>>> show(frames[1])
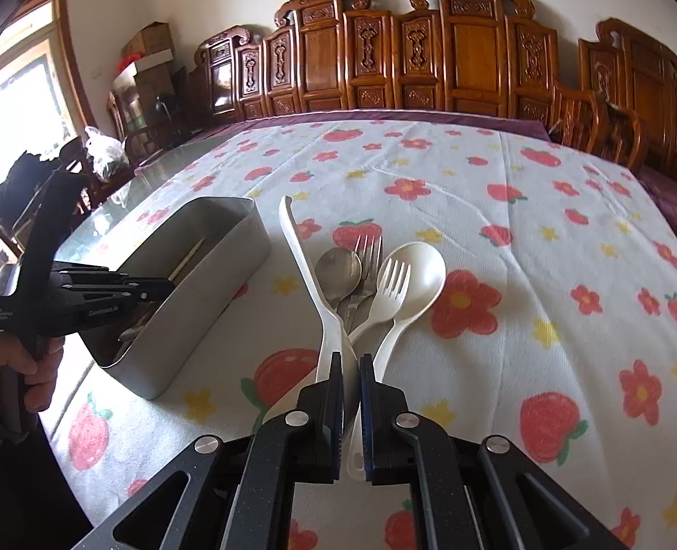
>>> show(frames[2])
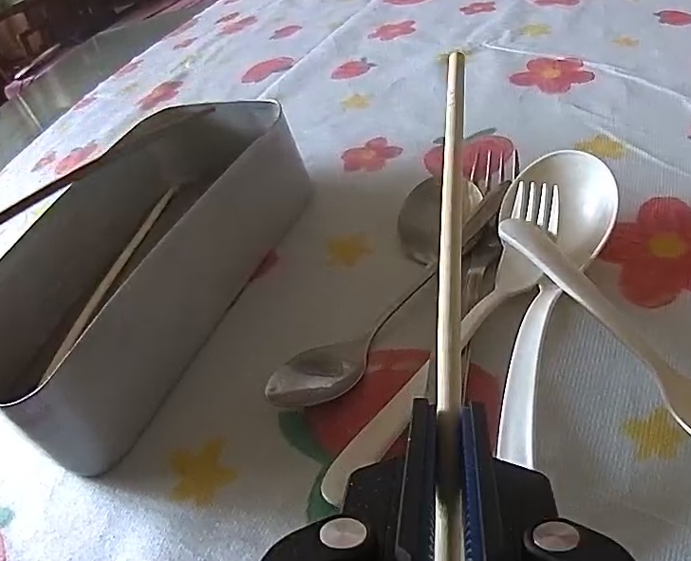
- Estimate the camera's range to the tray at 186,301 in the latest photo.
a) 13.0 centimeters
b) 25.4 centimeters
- b
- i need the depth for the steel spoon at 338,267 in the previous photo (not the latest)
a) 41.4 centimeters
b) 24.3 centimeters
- b
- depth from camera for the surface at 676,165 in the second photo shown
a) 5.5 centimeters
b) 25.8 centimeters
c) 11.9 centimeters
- b
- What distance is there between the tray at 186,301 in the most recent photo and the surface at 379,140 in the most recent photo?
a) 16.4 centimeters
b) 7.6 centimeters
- a
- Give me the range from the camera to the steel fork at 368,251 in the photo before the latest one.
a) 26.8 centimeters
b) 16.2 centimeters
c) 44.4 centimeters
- a
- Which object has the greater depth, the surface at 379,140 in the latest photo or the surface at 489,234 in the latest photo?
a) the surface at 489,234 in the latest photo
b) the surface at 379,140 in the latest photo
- b
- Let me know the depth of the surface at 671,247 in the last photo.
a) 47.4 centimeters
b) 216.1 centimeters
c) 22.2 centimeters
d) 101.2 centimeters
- c
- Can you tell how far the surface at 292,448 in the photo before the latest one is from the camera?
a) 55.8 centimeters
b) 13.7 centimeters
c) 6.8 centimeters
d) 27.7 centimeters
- c
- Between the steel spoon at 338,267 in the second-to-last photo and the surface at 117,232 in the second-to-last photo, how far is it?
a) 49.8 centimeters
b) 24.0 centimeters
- a
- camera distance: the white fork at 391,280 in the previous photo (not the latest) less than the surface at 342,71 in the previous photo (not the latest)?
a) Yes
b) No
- a
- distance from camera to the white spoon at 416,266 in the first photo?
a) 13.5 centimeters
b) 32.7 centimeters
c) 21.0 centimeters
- c
